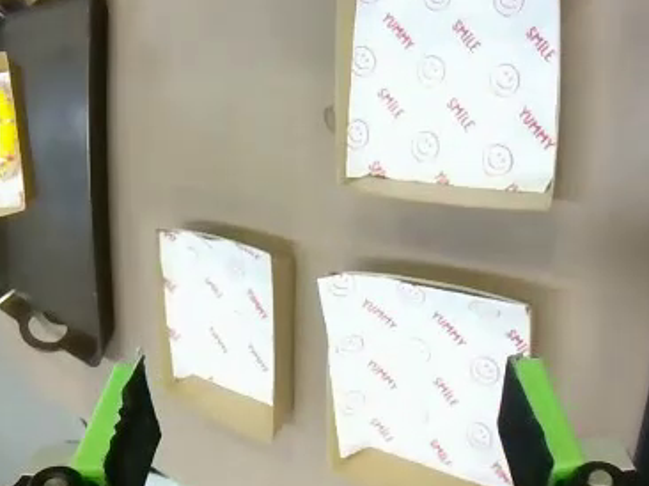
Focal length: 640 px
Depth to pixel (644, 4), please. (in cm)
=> 27.7 centimetres.
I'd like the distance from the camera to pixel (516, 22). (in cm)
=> 32.0 centimetres.
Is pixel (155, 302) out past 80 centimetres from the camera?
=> No.
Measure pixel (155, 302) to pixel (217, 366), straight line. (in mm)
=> 92 millimetres.
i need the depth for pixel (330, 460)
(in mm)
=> 419 millimetres.
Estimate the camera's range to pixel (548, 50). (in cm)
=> 31.1 centimetres.
